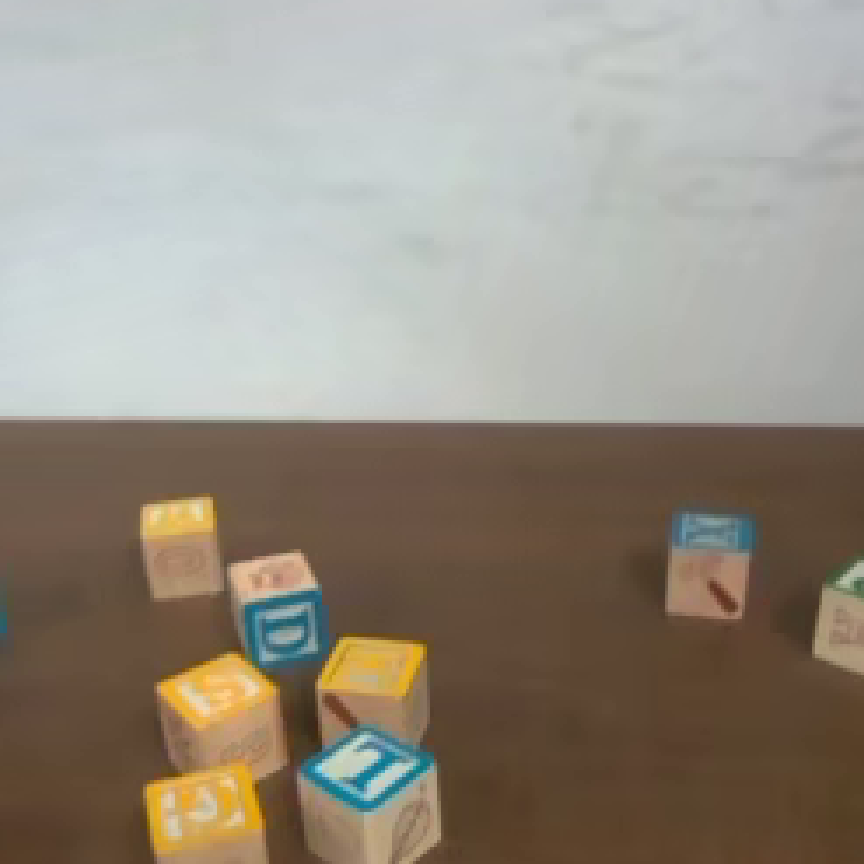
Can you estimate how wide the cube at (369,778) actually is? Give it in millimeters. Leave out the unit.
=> 45
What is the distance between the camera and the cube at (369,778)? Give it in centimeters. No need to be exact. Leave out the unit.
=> 33
